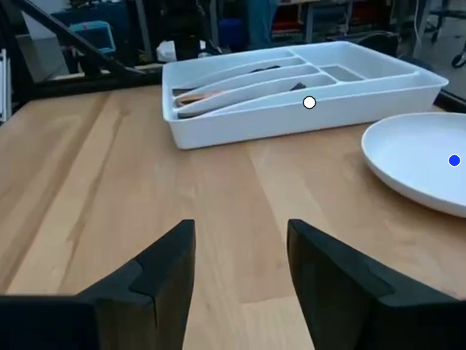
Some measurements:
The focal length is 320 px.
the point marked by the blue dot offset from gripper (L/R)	right 24.9 centimeters
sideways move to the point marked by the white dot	right 11.2 centimeters
